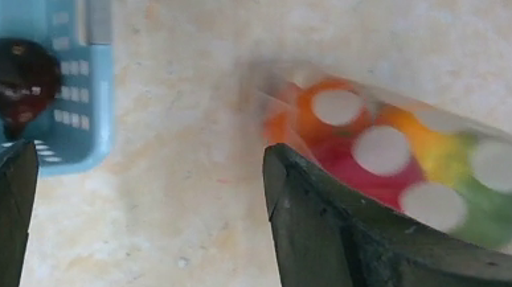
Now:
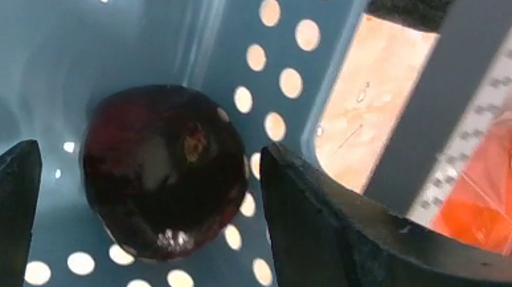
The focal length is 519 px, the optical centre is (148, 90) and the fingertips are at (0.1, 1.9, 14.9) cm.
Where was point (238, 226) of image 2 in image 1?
[66, 109]
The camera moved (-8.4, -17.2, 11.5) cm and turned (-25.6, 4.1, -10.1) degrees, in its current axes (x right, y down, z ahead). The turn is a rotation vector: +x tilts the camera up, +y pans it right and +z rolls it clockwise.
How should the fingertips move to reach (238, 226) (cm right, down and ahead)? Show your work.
In image 1: (66, 109)
Lens distortion: small
With the camera's turn undone = (66, 109) rotated by (25.6, -4.1, 10.1) degrees = (37, -157)
Shift in y = -157 - 226 = -383 px
Pixels from centre = -157 - 90 = -247 px
Depth = (focal length · move down - pixels from centre · move ahead) / shift = (519 · (-17.2) - (-247) · 11.5) / (-383) = (-8926.8 - (-2840.5)) / (-383) = -6086.3 / (-383) = 15.9 cm
Right of the camera = (x - centre x) · depth / focal length = (238 - 148) · 15.9 / 519 = 2.8 cm
Down from the camera = (y - centre y) · depth / focal length = (226 - 90) · 15.9 / 519 = 4.2 cm
From the fingertips = (right, down, depth) - fingertips = (2.8, 4.2, 15.9) - (0.1, 1.9, 14.9) = (2.7, 2.3, 1.0) cm
Would the fingertips close on that exact spot? no
